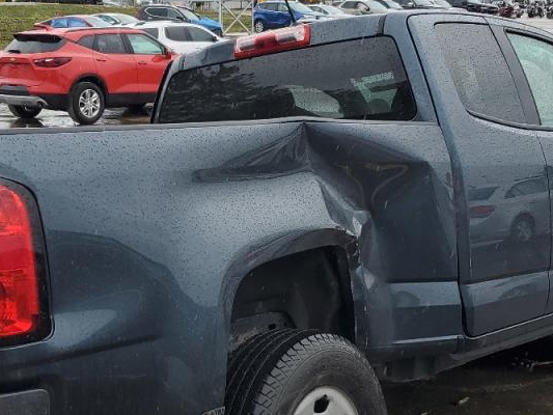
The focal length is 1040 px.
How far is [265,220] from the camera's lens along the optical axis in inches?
128

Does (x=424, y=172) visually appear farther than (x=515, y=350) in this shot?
No

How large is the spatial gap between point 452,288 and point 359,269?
1.62 feet

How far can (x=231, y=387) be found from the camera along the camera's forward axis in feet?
10.3

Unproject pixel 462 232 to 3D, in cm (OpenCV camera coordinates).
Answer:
(72, 10, 403)

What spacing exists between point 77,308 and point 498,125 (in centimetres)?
224

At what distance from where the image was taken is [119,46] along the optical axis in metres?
19.4

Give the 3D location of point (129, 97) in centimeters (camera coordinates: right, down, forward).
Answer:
(-272, -203, 1921)

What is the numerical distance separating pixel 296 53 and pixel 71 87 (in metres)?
14.6

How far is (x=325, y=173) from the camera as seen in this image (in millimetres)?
3665

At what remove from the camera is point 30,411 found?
2.64 m

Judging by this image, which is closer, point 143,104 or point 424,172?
point 424,172

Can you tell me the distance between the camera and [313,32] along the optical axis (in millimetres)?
4480

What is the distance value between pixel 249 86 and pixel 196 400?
2.03 metres

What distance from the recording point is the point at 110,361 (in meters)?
2.83

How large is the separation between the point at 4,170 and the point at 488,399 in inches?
133

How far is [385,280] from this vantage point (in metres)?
3.85

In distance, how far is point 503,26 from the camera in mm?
4808

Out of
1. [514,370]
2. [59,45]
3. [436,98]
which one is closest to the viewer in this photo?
[436,98]

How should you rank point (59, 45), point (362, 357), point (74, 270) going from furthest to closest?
point (59, 45), point (362, 357), point (74, 270)

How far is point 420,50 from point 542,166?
0.77 m

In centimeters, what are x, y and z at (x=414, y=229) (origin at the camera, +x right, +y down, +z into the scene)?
(52, 9, 390)

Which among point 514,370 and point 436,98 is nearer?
point 436,98
